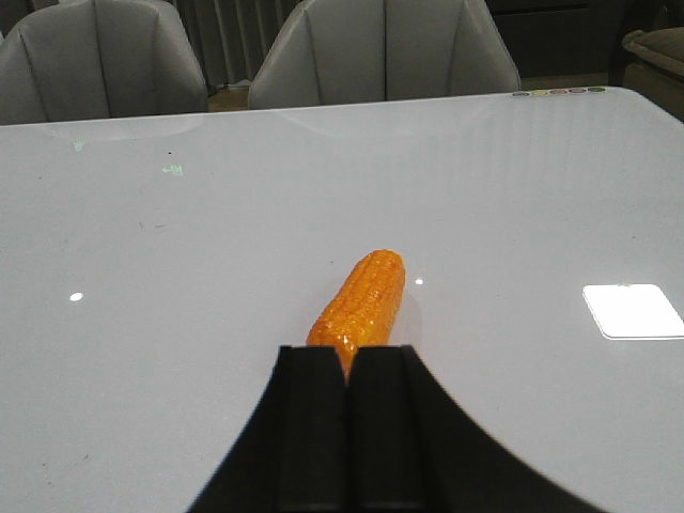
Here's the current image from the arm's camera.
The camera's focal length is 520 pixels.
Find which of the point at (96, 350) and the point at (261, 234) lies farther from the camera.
the point at (261, 234)

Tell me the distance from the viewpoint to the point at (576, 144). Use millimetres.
around 636mm

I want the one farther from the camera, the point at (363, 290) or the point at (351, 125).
the point at (351, 125)

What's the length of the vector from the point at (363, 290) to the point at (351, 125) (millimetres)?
around 460mm

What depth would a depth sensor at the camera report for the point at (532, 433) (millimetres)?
around 296mm

